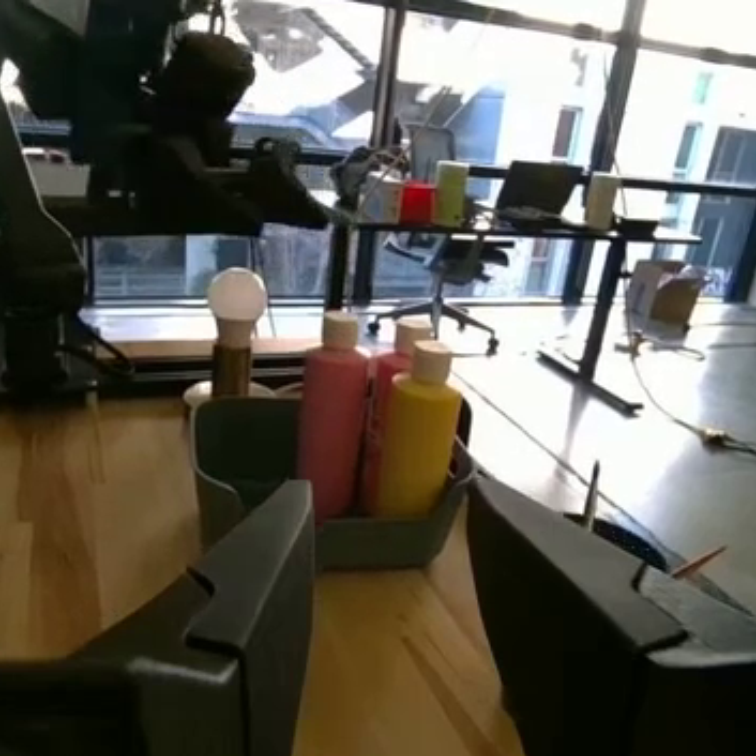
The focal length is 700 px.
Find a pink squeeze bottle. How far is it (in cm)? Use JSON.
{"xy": [335, 363], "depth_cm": 49.7}
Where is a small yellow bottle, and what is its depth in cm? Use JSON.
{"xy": [425, 399], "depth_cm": 46.0}
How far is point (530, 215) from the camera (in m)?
2.71
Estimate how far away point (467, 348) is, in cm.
362.9
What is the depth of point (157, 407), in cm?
72.2
